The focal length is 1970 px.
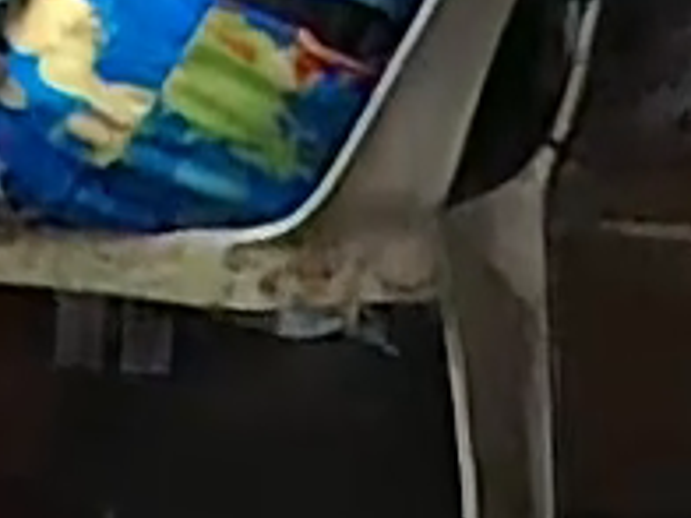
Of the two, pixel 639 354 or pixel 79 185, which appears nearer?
pixel 79 185

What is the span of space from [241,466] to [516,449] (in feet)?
1.314

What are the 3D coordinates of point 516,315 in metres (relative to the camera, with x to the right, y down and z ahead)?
(0.098, 0.032, 1.146)

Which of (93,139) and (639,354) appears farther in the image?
(639,354)

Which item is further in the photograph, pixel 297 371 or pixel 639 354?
pixel 297 371

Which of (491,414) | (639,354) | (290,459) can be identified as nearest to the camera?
(491,414)

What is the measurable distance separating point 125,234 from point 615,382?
0.552m

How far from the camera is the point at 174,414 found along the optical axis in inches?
60.97

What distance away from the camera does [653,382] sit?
4.815 ft

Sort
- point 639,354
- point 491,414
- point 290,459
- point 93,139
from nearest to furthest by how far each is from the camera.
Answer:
point 93,139 < point 491,414 < point 639,354 < point 290,459

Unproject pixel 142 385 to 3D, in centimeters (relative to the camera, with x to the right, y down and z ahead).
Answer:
(-16.5, 10.4, 160.2)

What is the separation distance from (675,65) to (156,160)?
37.2cm

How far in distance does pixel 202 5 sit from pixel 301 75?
0.060 meters

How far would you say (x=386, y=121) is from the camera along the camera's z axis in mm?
1007

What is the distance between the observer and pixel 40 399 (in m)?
1.476

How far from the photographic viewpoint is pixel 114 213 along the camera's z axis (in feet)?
3.244

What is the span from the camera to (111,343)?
1.573 meters

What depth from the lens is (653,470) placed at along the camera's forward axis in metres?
1.510

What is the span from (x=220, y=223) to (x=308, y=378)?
636 mm

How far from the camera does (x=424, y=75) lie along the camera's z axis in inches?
39.62

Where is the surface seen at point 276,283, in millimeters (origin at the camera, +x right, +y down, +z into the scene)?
(-35, 13, 1015)

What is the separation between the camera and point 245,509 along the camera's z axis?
1.588 metres

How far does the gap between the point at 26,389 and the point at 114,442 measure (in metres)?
0.085
